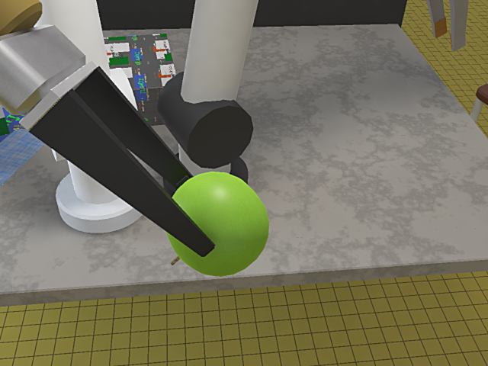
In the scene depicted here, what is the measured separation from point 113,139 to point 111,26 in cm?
111.2

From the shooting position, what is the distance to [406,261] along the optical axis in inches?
29.68

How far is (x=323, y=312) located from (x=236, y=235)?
53.01 inches

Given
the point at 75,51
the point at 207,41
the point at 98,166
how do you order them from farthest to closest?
the point at 207,41 > the point at 75,51 > the point at 98,166

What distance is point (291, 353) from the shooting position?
4.842ft

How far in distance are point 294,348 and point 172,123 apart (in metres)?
0.95

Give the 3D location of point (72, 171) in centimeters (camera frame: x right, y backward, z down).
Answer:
(-24.1, -74.9, -1.7)

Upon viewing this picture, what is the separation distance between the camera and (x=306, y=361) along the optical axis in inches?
57.38

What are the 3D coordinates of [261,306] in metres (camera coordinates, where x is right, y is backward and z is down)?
(0.051, -1.592, 0.371)

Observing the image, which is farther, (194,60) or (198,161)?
(198,161)

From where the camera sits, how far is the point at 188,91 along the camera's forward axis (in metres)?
0.72

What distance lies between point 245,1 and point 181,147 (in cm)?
23.7

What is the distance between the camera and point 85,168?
0.27 m

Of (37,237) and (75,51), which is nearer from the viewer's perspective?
(75,51)

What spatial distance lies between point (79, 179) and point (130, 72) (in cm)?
30.7

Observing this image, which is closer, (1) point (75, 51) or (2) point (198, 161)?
(1) point (75, 51)

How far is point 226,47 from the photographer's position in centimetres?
67.9

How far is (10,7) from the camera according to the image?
10.48 inches

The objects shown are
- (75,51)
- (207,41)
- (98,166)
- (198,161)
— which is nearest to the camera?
(98,166)

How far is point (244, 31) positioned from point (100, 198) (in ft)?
1.03

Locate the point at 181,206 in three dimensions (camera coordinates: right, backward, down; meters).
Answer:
(-0.037, -0.314, 0.014)

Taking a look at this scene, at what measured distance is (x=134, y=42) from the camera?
1.07m

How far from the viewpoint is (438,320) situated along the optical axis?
1572mm
